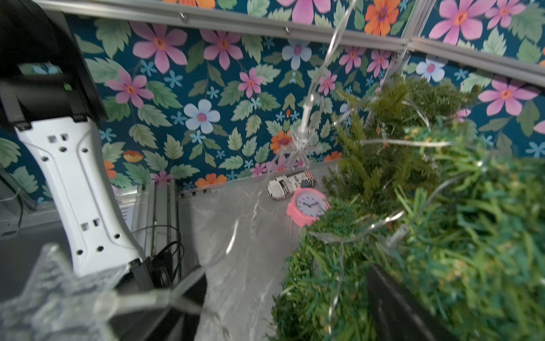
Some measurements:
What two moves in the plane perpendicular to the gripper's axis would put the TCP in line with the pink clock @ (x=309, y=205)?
right: 76mm, then down: 241mm
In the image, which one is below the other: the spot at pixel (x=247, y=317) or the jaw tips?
the spot at pixel (x=247, y=317)
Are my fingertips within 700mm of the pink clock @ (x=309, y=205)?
yep
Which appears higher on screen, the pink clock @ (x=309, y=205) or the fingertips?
the pink clock @ (x=309, y=205)
